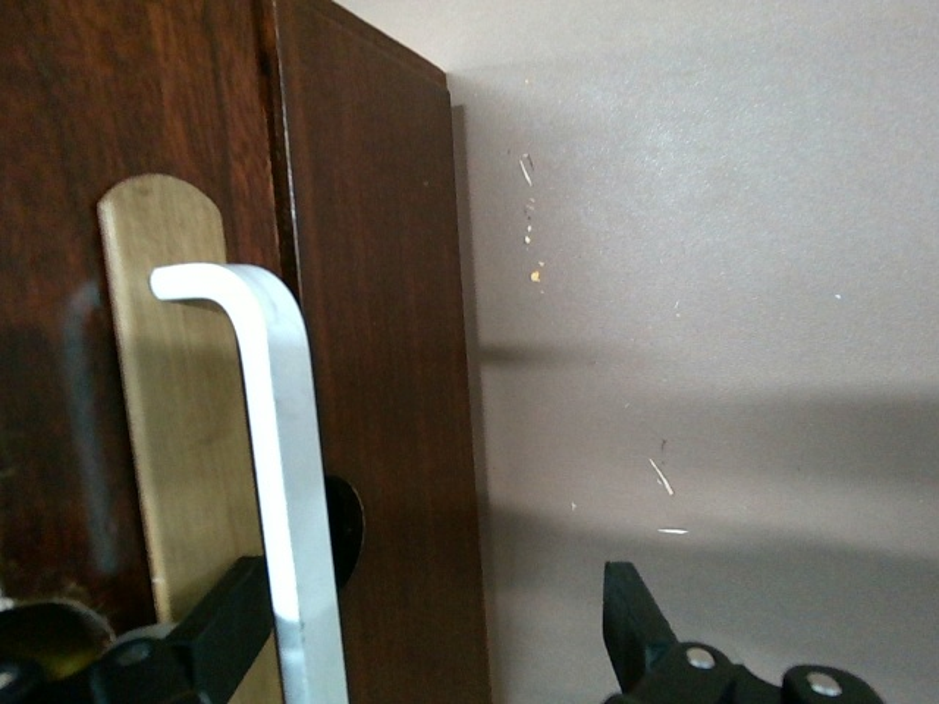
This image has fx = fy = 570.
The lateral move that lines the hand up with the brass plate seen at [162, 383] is 5.8 centimetres to the left.
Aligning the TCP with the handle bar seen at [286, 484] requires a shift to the left.
